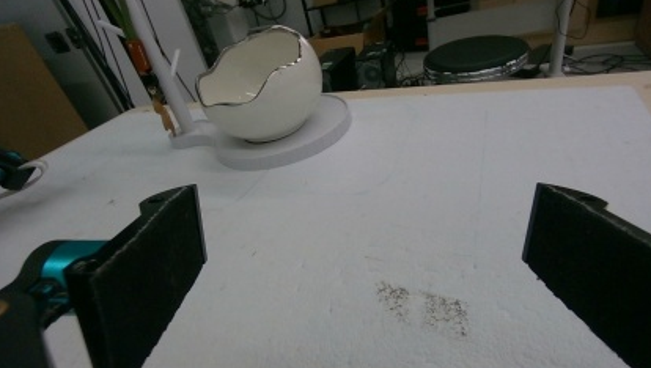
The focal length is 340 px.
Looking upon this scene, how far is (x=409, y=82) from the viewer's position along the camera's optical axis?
82.21 inches

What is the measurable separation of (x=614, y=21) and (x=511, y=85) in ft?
7.740

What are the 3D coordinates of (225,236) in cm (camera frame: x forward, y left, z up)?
(27.6, 8.0, -4.3)

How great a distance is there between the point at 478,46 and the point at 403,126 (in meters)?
0.989

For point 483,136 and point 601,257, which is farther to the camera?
point 483,136

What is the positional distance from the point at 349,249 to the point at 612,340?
171 mm

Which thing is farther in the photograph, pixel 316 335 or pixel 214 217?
pixel 214 217

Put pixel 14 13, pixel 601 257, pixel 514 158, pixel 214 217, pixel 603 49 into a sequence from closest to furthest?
1. pixel 601 257
2. pixel 514 158
3. pixel 214 217
4. pixel 14 13
5. pixel 603 49

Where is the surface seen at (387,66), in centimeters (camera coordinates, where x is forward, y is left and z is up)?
(187.7, -34.2, 64.5)

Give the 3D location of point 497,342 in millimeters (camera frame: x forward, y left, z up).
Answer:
(161, -82, -75)

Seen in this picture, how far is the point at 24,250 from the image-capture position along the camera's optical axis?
332mm

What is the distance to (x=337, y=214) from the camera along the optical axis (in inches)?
10.53

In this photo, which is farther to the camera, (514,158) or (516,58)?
(516,58)

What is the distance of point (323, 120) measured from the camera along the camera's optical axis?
0.381m

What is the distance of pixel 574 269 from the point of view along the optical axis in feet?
0.246

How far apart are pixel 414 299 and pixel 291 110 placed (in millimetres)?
217

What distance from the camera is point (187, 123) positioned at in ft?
1.513

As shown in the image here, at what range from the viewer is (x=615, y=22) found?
6.576ft

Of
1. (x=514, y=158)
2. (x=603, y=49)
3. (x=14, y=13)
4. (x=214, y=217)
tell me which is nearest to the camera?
(x=514, y=158)

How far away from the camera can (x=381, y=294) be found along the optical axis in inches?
7.78

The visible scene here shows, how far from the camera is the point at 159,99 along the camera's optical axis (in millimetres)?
430

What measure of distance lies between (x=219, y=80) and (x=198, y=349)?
0.937 ft

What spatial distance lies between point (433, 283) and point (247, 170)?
229mm
